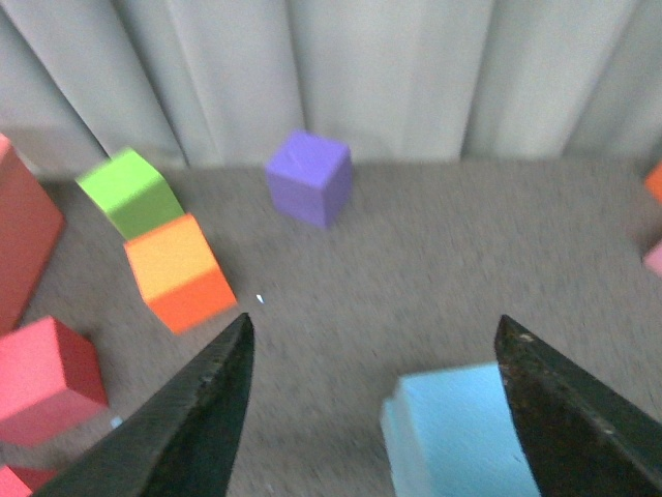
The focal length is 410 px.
**From the wrist camera view, how far is the resting block at pixel column 52, row 388 from the fingertips in m?**
roughly 0.261 meters

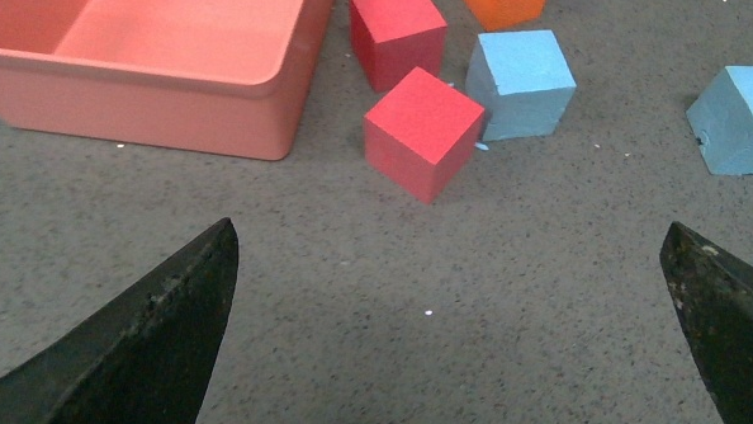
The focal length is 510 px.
**From the wrist camera view, how far is the resting block at pixel column 747, row 119 from the fingertips in m?**
roughly 0.352 meters

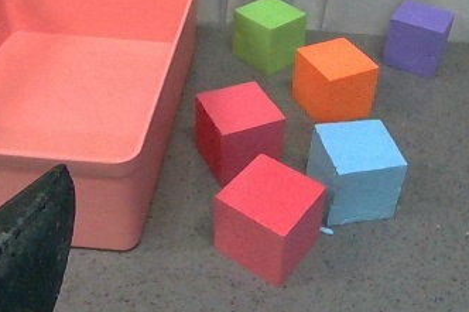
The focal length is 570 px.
**From the wrist camera view, how far is the resting block at pixel column 240, row 124 from the fingertips in m?**
roughly 0.369 meters

